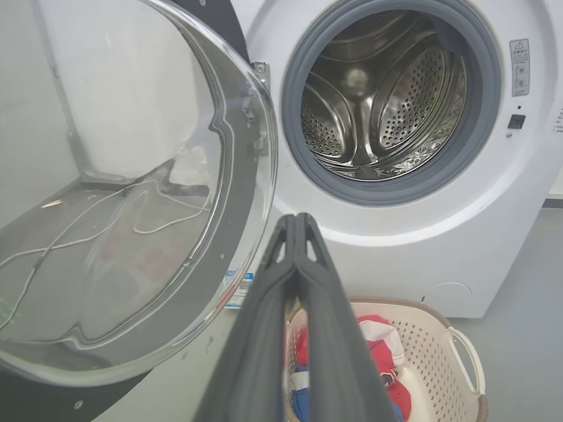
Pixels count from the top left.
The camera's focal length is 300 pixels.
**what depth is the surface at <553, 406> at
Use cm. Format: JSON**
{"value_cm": 50.5}

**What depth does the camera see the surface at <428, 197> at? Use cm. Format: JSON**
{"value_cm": 51.6}

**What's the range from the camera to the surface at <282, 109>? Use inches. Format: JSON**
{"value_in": 17.9}

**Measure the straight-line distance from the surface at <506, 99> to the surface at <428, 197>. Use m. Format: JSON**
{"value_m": 0.197}

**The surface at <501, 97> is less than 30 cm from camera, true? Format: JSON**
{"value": false}

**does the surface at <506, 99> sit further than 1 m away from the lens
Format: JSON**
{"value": false}

